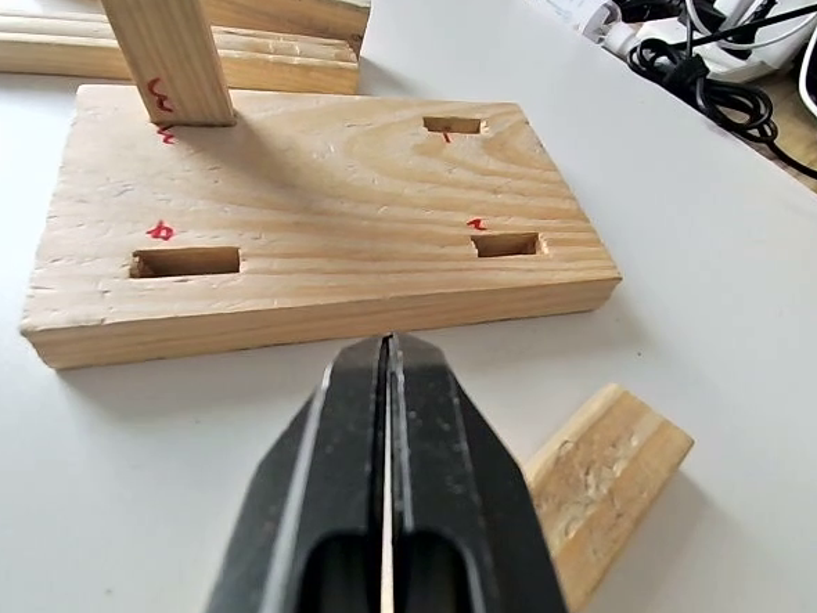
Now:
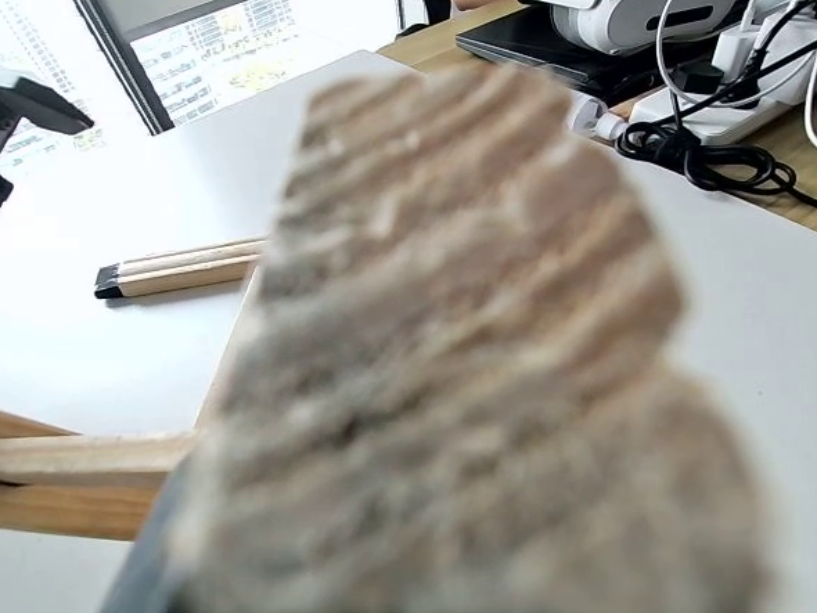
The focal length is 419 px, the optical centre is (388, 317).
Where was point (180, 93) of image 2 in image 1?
out of view
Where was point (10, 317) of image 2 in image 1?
out of view
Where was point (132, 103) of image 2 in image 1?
out of view
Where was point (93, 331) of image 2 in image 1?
out of view
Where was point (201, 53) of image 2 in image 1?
out of view
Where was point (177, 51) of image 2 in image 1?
out of view
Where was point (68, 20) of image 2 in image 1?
out of view
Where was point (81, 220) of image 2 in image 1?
out of view
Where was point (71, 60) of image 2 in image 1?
out of view
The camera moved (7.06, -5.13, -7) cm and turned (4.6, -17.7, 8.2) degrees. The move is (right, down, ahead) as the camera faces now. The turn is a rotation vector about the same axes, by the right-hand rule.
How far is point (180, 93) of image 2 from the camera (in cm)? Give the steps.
In image 1: out of view, so can't triangulate
Estimated depth: about 149.9 cm
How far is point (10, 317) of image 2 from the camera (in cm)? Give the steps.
In image 1: out of view, so can't triangulate
Estimated depth: about 36.3 cm
